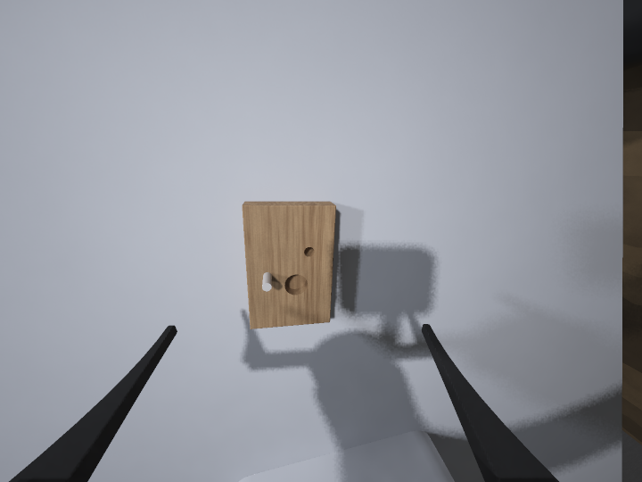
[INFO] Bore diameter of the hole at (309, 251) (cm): 0.6
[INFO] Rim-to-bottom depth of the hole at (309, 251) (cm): 0.7
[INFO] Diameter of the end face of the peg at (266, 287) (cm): 0.5
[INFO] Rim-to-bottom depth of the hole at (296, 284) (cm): 0.7
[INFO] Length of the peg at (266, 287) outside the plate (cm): 1.3
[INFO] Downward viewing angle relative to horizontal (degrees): 69
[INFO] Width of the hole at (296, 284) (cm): 1.3
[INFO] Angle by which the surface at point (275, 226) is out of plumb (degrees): 90
